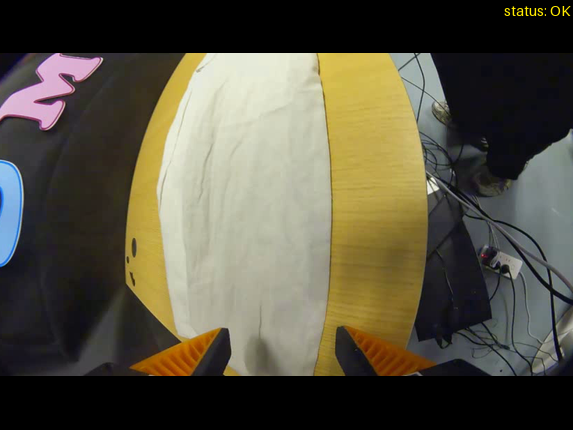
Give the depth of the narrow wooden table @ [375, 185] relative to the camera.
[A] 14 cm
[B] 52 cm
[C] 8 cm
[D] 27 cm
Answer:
[A]
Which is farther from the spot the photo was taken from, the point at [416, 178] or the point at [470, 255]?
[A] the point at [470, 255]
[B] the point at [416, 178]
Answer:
[A]
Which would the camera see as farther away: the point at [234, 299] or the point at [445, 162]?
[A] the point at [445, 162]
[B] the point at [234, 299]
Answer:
[A]
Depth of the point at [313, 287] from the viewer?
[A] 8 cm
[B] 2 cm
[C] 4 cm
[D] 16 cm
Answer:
[D]
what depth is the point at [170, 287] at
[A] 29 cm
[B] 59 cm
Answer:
[A]
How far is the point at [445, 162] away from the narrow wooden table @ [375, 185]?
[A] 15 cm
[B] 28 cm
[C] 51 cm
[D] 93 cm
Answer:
[D]
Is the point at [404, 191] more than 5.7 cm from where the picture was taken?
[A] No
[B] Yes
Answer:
[B]
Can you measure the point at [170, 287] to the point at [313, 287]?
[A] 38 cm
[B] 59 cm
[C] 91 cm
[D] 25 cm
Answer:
[D]
